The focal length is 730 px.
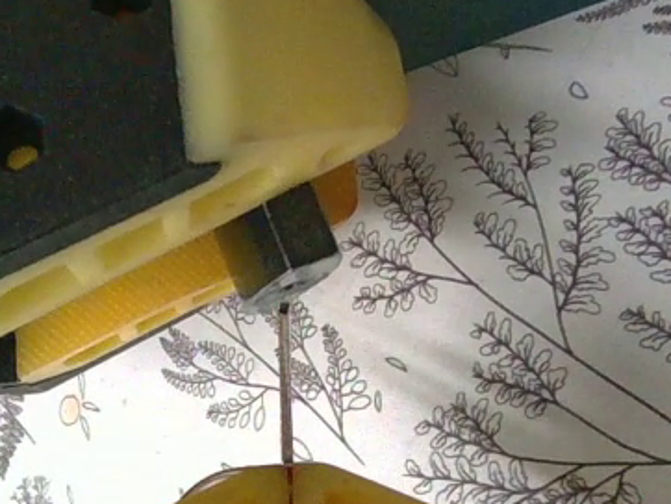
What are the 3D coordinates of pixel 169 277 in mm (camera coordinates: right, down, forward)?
(-25, 4, 106)

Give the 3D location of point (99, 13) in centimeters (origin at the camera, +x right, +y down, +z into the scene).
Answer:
(-2.2, -2.2, 6.5)

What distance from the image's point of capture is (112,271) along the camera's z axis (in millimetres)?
80

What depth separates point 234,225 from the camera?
93 mm

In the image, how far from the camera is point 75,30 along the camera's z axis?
0.210ft

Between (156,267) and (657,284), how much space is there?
79 millimetres

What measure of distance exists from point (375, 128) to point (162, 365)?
0.109 m

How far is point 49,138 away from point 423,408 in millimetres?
94

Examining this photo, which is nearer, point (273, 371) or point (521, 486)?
point (521, 486)

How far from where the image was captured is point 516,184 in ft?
0.447

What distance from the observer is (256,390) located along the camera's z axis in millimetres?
157

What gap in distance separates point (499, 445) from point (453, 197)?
4.7 centimetres

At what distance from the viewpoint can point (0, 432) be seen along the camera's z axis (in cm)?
20.3

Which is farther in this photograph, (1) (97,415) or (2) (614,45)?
(1) (97,415)

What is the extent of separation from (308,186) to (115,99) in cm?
3.1

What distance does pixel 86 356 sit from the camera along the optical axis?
0.379ft

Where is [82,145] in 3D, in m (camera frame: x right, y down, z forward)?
(-0.022, -0.009, 0.062)

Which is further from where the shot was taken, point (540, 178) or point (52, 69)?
point (540, 178)

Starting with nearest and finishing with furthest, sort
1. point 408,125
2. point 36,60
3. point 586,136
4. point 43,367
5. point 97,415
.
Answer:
point 36,60, point 43,367, point 586,136, point 408,125, point 97,415

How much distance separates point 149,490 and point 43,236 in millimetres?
123

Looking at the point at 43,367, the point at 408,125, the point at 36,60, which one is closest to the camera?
the point at 36,60

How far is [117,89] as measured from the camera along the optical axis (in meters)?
0.064

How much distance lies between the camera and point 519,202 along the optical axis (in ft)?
0.443
